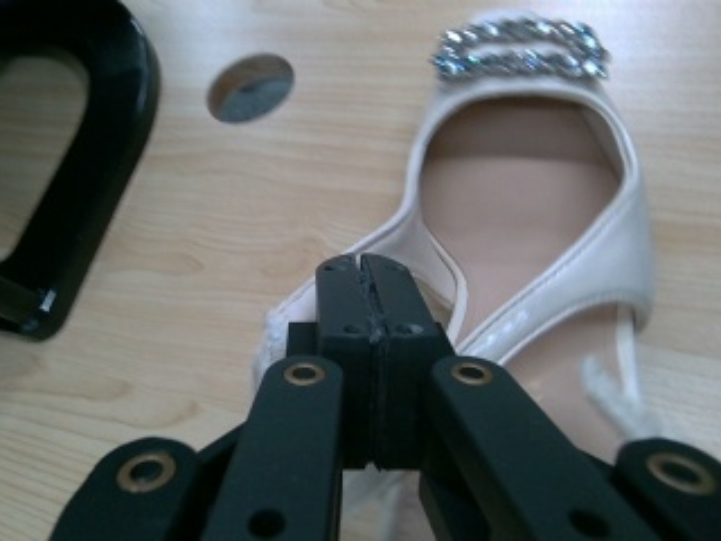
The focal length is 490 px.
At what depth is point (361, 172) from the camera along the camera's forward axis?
219 mm

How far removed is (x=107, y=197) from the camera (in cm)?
23.2

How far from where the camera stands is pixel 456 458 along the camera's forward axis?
67 millimetres

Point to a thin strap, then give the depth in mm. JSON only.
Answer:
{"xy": [609, 397], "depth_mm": 156}

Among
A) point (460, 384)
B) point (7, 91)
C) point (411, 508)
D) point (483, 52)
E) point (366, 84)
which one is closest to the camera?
point (460, 384)

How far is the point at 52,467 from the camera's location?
0.603ft

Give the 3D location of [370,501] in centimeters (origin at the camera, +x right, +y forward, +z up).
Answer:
(0.3, 16.1, -7.6)

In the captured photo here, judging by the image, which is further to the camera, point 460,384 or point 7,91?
point 7,91

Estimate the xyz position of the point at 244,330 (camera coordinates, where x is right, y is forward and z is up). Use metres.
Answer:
(-0.047, 0.195, -0.024)

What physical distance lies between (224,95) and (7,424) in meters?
0.191

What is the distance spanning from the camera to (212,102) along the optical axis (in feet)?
0.856

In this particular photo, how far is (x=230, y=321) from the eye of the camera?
0.198 meters

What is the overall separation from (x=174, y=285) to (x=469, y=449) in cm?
17.8

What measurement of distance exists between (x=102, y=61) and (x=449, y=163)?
0.215 meters

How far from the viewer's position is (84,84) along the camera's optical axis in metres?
0.288

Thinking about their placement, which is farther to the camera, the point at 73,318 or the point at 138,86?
the point at 138,86

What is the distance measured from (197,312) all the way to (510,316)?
0.125m

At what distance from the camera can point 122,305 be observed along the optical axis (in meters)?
0.211
